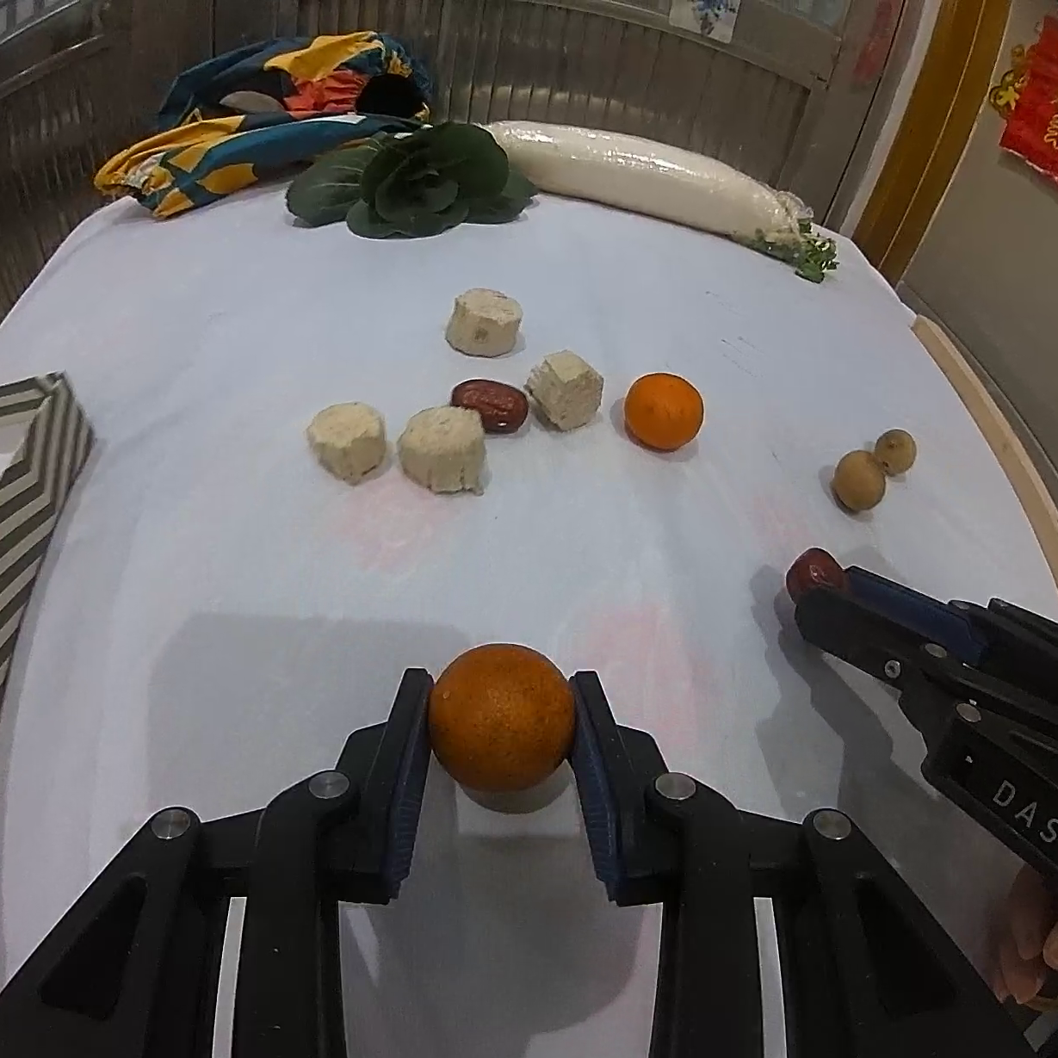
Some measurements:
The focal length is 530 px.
<question>How much is the width of the orange at pixel x=502, y=713 (cm)? Format: JSON</question>
<answer>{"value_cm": 2.9}</answer>
<question>Looking at this photo, what's the depth of the green leafy vegetable at pixel x=430, y=180 (cm)? Format: JSON</question>
<answer>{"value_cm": 29.6}</answer>
<question>How far off is the orange at pixel x=502, y=713 from whoever took this picture (cm)? Format: JSON</question>
<answer>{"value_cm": 9.8}</answer>
